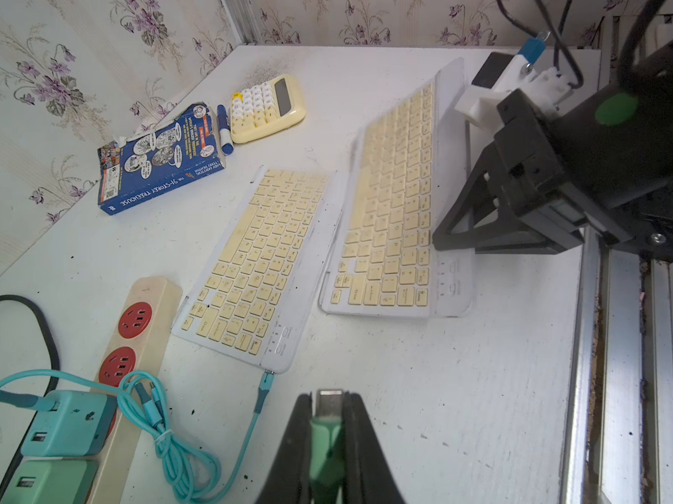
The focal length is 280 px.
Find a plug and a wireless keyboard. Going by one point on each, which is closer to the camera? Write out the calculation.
Plug: at (70, 429), depth ~ 21.3 cm
Wireless keyboard: at (244, 311), depth ~ 30.9 cm
Compare the depths: 21.3 < 30.9
Closer: plug
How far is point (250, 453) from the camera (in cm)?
24.2
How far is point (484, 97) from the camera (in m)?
0.225
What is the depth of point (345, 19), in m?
0.624
